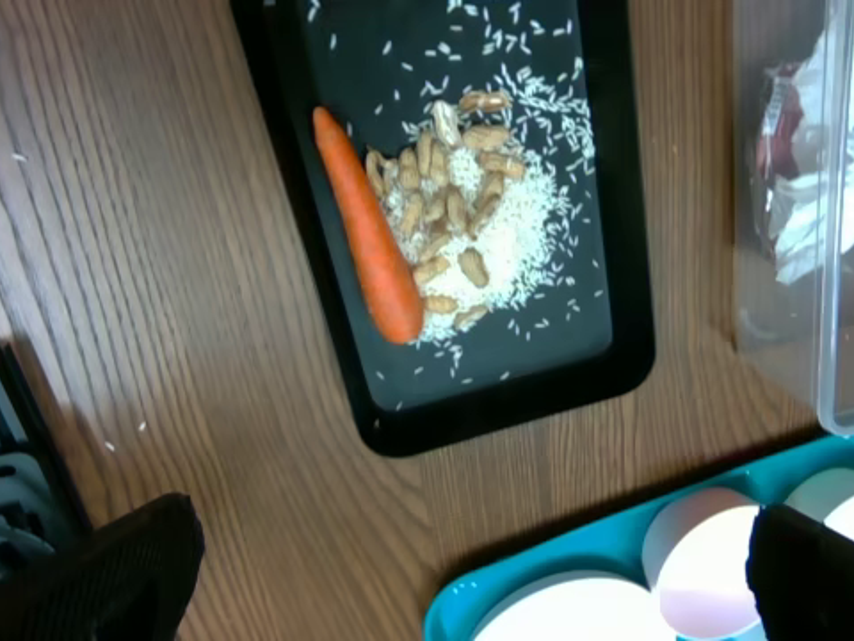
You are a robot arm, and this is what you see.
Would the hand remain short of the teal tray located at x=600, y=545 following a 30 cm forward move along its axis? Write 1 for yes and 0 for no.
0
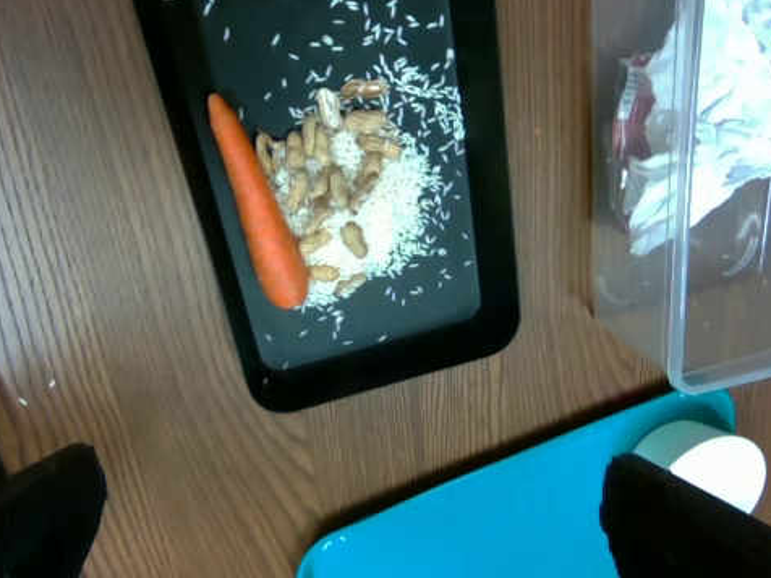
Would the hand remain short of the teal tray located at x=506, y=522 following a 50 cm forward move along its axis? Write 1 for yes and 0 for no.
0
